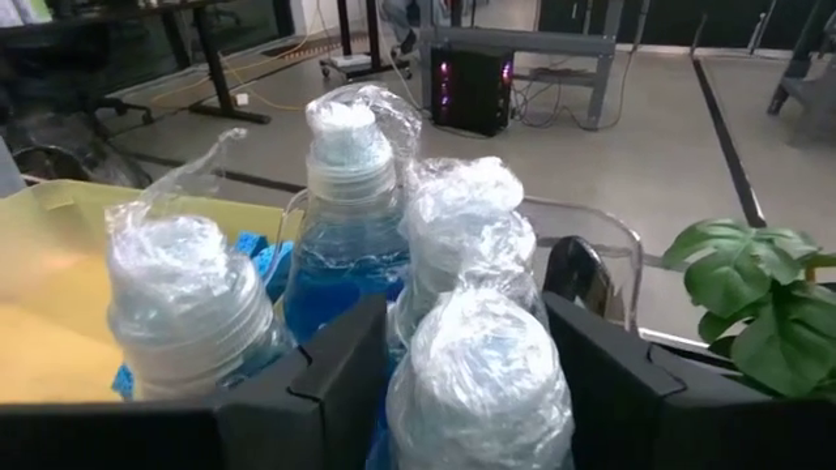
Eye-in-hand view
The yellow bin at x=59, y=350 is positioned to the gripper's left.
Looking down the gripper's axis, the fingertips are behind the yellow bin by five inches.
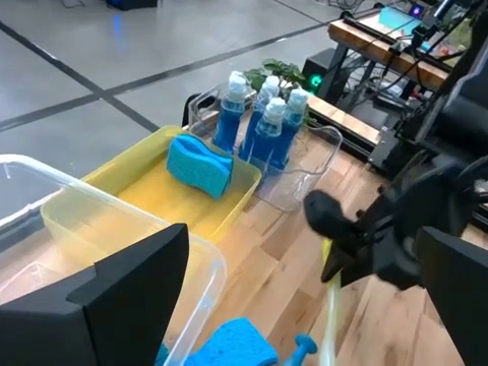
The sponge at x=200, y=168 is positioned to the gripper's left.
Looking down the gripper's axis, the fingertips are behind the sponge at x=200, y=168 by sixteen inches.
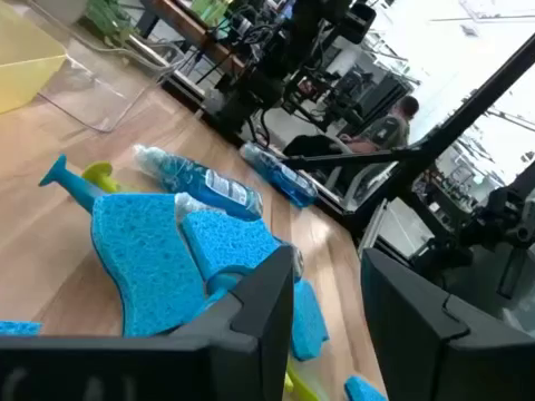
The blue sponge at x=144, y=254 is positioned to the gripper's left.
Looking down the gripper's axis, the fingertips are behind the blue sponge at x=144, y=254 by five inches.
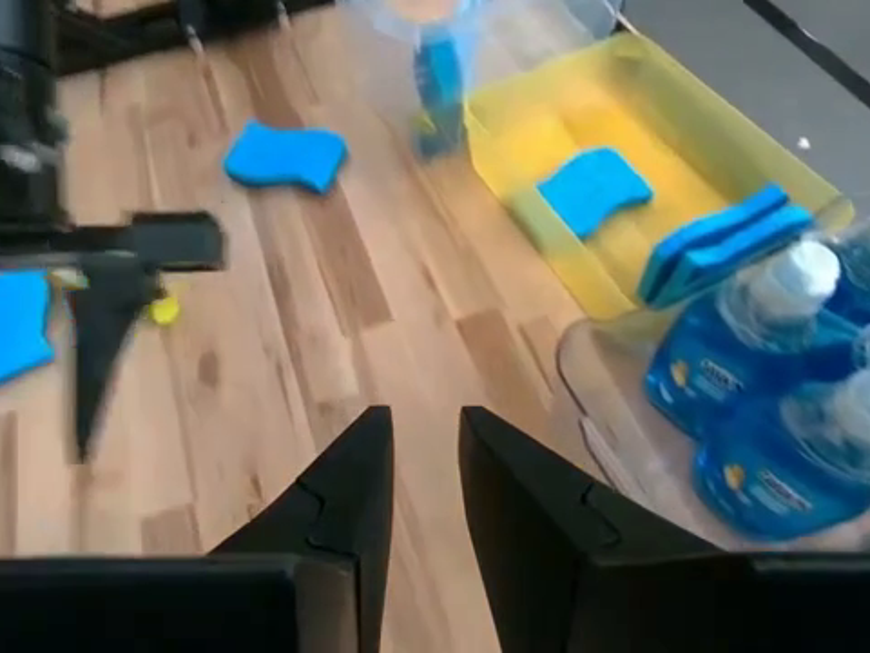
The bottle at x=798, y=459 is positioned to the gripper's right.
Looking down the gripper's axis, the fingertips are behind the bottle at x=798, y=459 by six inches.
